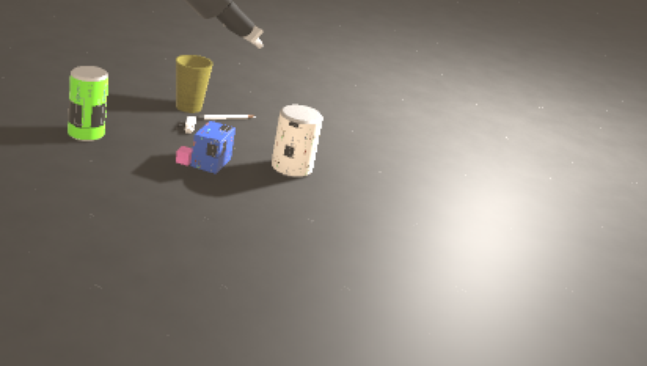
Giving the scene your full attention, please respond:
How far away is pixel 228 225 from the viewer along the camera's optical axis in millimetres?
1247

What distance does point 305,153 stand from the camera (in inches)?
55.23

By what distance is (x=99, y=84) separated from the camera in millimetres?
1354

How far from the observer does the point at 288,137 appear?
1.389 meters

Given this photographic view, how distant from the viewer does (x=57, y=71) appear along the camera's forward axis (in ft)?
5.418

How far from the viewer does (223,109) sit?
1.631 meters

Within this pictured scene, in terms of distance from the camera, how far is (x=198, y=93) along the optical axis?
5.143 ft

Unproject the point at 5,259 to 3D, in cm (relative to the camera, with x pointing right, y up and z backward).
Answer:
(-42.9, -10.5, -106.1)

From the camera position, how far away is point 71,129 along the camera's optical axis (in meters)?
1.391

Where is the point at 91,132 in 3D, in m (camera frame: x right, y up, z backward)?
(-0.409, 0.088, -1.391)

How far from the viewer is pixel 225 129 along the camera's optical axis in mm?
1400
